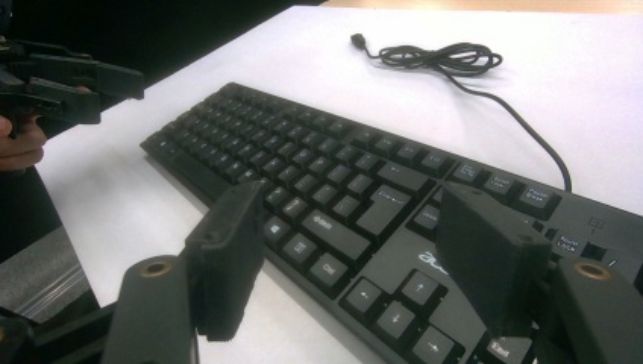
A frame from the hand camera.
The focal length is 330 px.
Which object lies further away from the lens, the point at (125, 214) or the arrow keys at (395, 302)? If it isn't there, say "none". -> The point at (125, 214) is more distant.
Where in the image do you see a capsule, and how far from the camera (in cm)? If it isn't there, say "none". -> none
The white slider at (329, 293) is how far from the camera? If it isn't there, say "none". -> none
